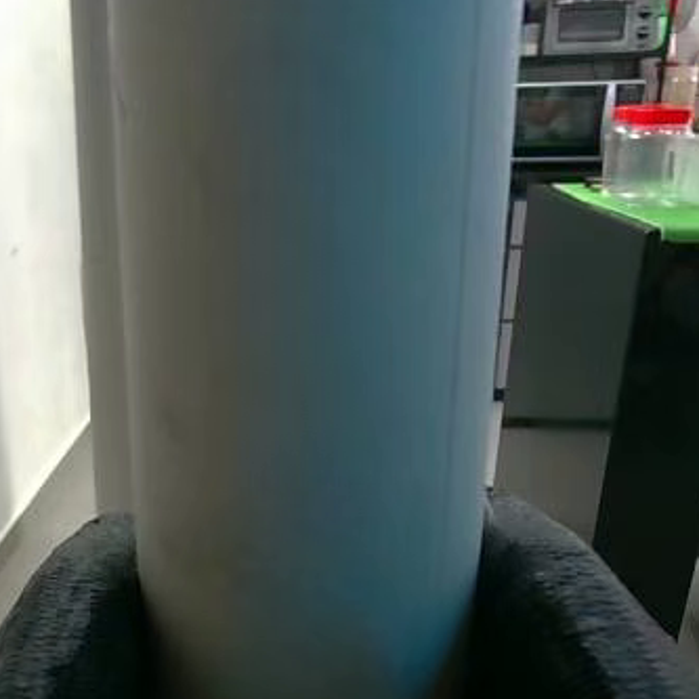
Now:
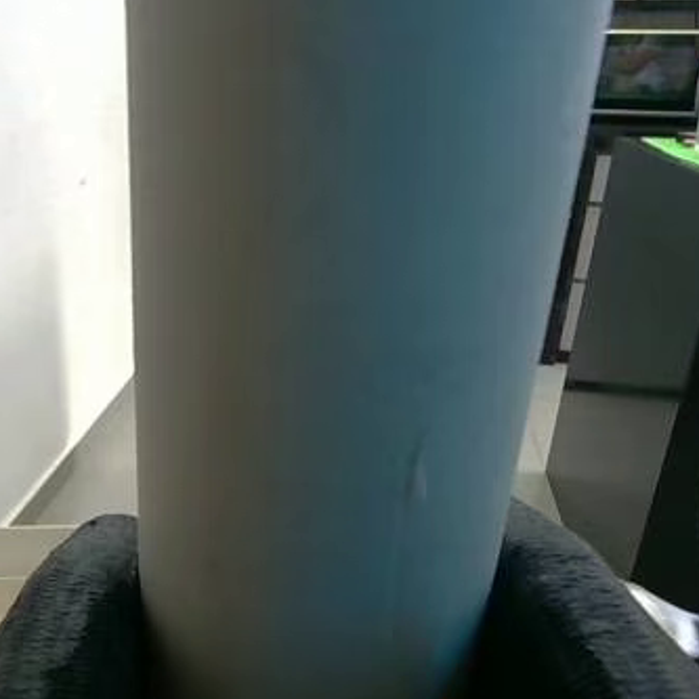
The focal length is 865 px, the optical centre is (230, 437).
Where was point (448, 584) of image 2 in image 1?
on the gripper
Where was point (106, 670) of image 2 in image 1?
on the gripper
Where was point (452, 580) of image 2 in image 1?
on the gripper
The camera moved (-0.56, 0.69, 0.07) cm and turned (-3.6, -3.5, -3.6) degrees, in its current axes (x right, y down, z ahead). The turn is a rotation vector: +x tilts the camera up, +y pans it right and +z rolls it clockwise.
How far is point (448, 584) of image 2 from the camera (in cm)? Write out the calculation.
Match in image 1: it moves with the camera, so can't triangulate
Depth ≈ 6.8 cm
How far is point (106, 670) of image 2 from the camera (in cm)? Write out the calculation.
Match in image 1: it moves with the camera, so can't triangulate
Depth ≈ 6.9 cm
